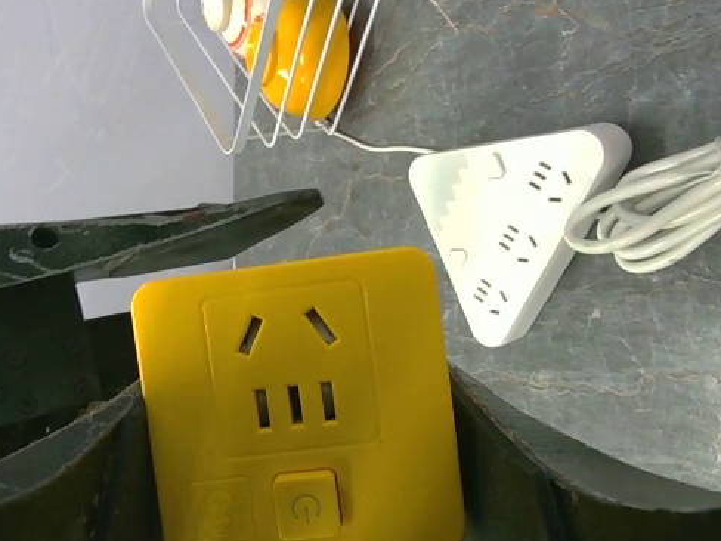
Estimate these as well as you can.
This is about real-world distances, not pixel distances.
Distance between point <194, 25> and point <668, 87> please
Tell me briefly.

Just about 62.6 cm.

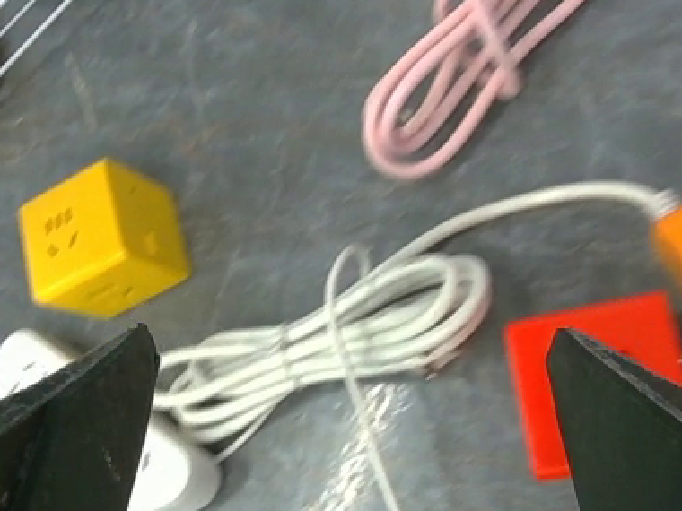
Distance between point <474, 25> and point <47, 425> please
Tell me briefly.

Just about 27.1 cm.

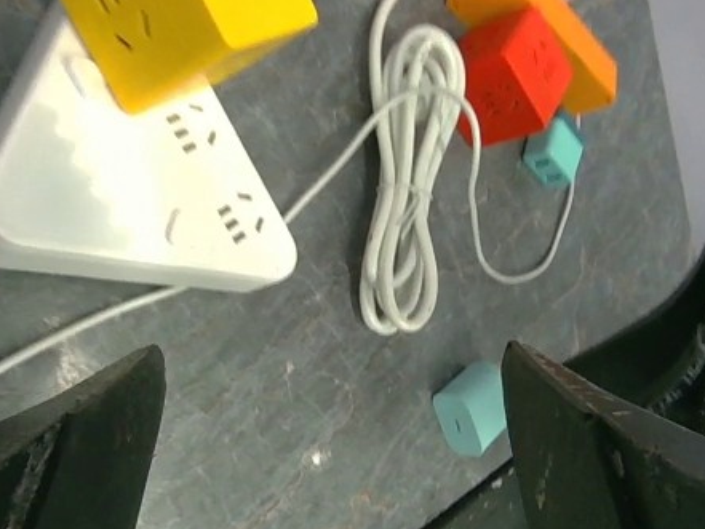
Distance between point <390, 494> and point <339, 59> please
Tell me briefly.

Just about 25.3 cm.

